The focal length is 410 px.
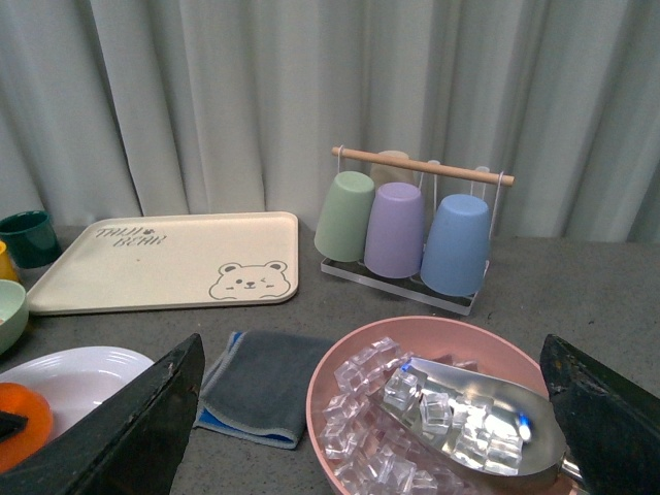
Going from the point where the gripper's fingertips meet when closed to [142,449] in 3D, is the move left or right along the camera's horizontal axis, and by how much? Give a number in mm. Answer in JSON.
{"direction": "left", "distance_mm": 42}

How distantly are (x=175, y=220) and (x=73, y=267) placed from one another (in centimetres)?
19.1

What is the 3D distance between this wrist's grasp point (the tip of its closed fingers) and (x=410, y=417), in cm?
25.1

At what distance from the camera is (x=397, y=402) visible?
0.33 m

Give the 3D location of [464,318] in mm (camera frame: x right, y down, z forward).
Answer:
(179, 88, 547)

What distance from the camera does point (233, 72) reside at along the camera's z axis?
2.064 ft

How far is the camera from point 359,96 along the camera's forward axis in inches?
25.83

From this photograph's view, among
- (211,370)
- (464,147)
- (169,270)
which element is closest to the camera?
(211,370)

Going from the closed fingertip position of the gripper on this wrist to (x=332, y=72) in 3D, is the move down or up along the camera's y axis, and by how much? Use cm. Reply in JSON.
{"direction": "up", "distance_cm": 29.4}

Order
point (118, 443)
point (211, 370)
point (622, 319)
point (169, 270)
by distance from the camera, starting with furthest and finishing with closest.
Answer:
point (169, 270), point (622, 319), point (211, 370), point (118, 443)

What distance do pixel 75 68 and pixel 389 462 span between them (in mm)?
687

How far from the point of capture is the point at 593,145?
685 mm

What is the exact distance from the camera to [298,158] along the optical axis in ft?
2.31

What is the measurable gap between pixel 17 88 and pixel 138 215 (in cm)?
26.9

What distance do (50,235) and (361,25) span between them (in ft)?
1.95

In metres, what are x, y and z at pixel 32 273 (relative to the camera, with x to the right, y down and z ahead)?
(-0.475, 0.034, 0.648)

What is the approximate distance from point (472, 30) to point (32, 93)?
0.69 metres

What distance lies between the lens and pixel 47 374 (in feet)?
1.41

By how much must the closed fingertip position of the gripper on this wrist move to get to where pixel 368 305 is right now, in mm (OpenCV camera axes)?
(45, 52, 472)

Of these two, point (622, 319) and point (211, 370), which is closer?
point (211, 370)

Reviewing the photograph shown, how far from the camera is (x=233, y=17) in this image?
1.934 ft

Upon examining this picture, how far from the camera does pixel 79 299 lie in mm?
581

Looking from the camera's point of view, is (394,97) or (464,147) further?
(464,147)

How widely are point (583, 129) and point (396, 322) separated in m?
0.50

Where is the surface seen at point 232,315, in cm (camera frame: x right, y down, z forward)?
(-13.3, 8.5, 55.6)

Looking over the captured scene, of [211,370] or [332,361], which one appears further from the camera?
[211,370]

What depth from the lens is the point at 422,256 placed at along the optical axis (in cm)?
52.8
